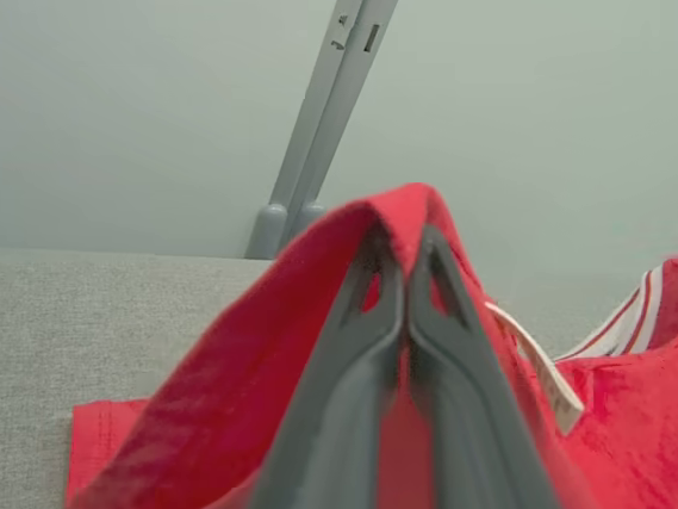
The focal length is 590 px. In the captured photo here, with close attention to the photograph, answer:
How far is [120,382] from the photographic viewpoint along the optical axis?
330 millimetres

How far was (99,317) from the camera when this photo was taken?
36.2 centimetres

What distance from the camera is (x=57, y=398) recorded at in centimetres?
31.1

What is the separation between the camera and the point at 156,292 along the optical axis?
15.49 inches

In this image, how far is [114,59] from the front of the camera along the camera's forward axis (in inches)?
20.33

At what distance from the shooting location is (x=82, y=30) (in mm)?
494

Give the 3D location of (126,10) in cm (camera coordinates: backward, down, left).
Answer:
(-49.2, -20.8, 18.1)

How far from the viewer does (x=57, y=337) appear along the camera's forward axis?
13.44 inches

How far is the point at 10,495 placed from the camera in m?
0.268

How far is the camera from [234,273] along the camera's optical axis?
43.5cm
